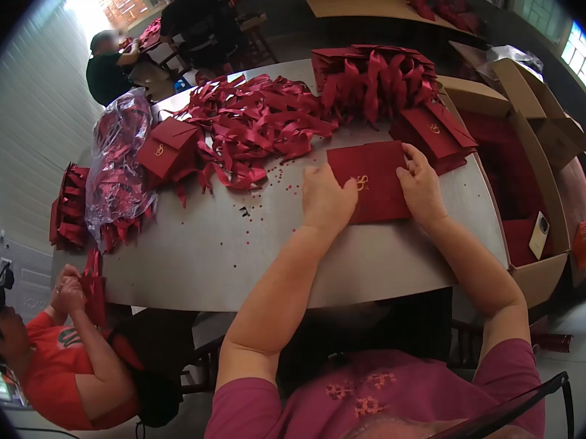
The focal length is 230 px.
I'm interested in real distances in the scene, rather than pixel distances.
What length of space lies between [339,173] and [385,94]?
0.718ft

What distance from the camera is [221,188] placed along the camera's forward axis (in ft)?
1.479

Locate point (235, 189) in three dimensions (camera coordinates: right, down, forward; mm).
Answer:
(-115, -61, 441)

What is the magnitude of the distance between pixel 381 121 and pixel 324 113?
0.428 feet

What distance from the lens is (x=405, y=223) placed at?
15.15 inches

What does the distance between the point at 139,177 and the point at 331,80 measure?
19.27 inches

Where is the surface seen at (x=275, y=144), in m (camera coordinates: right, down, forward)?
(-0.037, -0.156, 0.447)

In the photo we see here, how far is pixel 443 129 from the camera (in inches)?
14.40

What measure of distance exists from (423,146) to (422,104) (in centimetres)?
12.5

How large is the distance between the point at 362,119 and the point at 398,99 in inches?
3.86

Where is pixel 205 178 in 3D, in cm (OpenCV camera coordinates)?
(-18.7, -9.0, 45.1)

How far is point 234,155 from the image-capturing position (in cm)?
44.3

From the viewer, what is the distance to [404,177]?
331 millimetres

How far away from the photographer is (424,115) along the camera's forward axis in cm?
38.8

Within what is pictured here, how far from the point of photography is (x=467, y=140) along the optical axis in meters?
0.337

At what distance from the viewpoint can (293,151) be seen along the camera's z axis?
1.450 ft

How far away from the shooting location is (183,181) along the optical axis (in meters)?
0.477

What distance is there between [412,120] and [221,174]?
408mm
